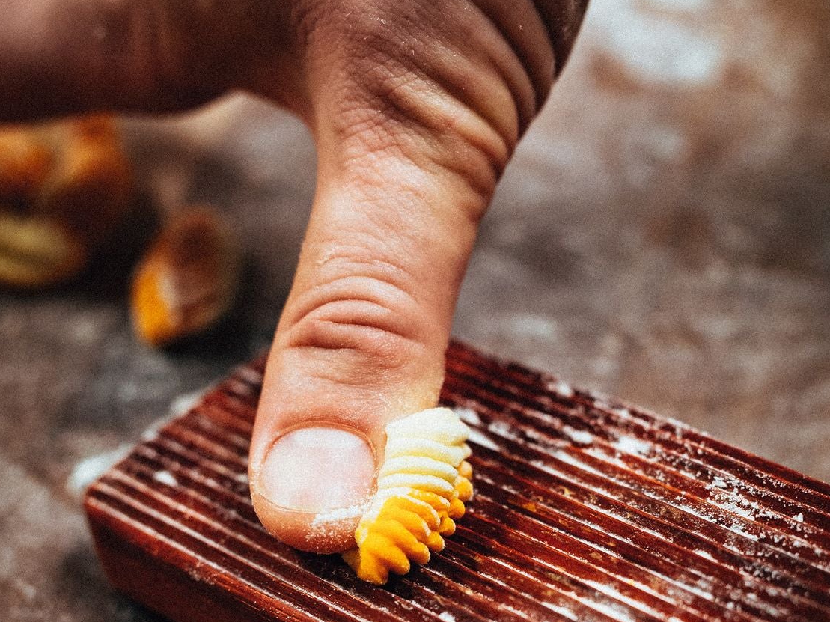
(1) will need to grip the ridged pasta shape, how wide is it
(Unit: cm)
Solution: Approximately 1.2 centimeters.
